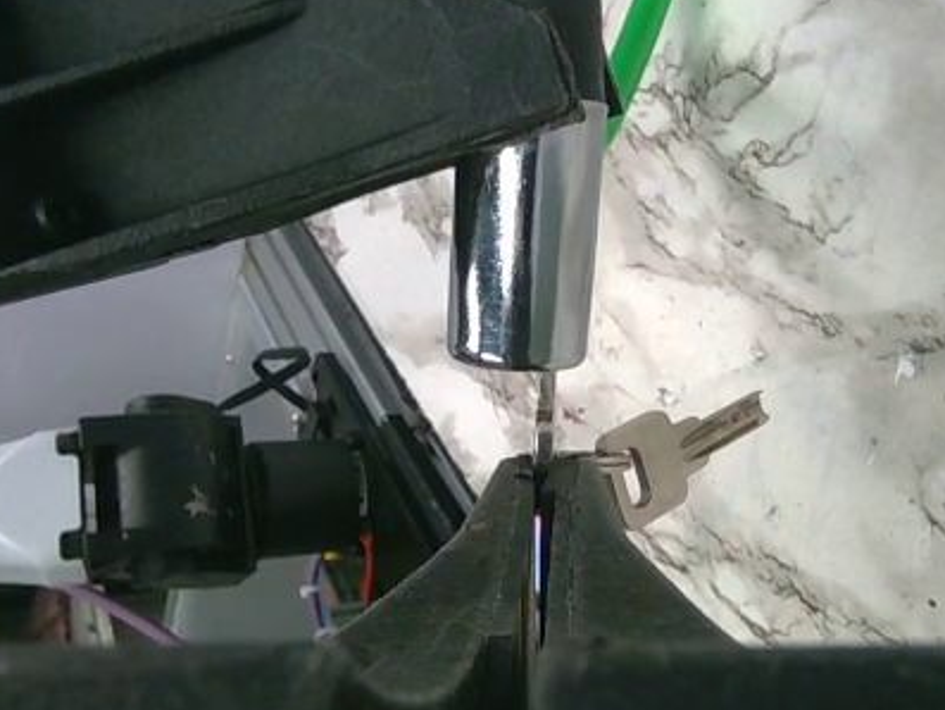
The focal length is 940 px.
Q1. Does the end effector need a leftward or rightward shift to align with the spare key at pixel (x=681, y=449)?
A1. Right, no doubt.

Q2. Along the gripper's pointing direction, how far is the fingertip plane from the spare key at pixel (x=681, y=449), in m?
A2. 0.010 m more.

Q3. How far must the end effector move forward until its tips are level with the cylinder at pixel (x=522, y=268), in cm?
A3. 1.3 cm or so.

